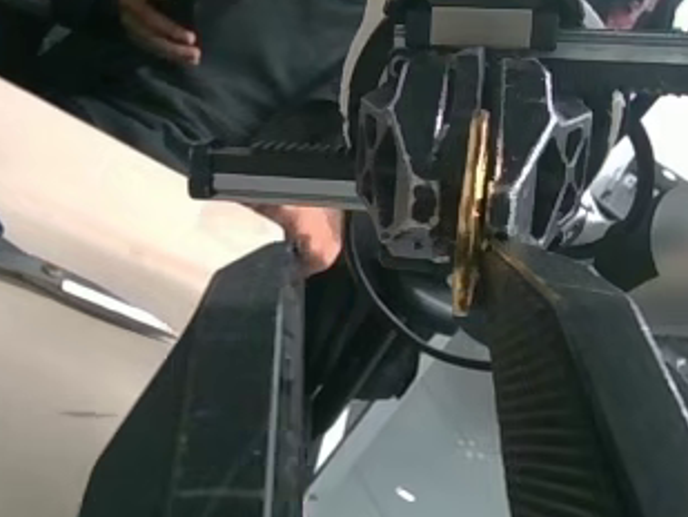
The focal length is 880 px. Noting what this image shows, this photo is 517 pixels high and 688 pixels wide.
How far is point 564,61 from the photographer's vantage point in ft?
0.57

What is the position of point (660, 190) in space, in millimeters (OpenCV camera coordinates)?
(128, -28, 359)

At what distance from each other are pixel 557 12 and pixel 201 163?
84 mm

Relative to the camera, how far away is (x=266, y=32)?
3.407 ft

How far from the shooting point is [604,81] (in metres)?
0.17

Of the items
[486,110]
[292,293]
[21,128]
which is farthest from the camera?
[21,128]

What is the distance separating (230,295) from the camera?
81 millimetres

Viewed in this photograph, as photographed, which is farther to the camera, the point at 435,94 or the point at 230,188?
the point at 230,188

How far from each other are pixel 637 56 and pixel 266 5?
912 mm

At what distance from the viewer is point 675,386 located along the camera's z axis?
0.226 ft

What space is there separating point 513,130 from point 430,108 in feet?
0.04

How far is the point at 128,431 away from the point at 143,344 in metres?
0.38

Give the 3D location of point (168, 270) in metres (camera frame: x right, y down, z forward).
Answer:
(-0.102, 0.007, 0.507)

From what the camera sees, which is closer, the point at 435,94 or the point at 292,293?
the point at 292,293

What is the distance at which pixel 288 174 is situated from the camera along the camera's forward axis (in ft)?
0.65

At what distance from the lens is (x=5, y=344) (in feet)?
1.22

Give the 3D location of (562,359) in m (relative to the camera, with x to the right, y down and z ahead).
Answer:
(0.018, 0.008, 0.073)

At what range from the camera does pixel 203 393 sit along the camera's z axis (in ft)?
0.23

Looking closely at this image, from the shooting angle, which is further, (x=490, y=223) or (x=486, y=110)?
(x=486, y=110)

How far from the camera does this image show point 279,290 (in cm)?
8.3

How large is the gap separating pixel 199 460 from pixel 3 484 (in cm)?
27.7

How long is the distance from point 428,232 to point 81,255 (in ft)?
1.26

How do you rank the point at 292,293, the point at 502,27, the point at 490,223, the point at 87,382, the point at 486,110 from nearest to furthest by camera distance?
the point at 292,293
the point at 490,223
the point at 486,110
the point at 502,27
the point at 87,382
